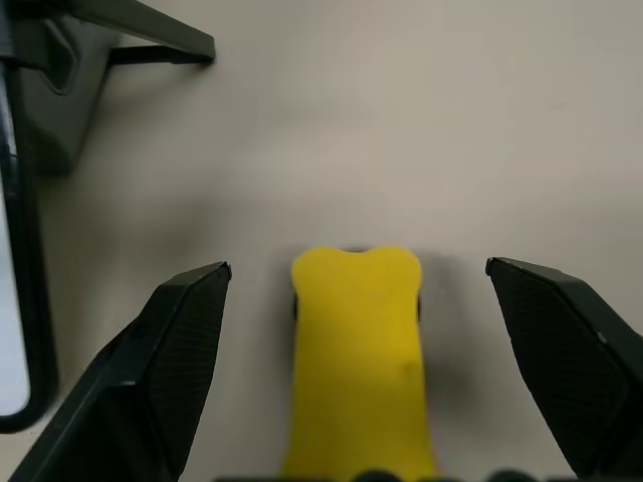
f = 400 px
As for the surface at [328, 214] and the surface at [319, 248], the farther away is the surface at [328, 214].
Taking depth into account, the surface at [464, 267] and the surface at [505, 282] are 3 cm apart.
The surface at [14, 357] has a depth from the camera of 9 cm.
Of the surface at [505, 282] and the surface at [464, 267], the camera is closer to the surface at [505, 282].
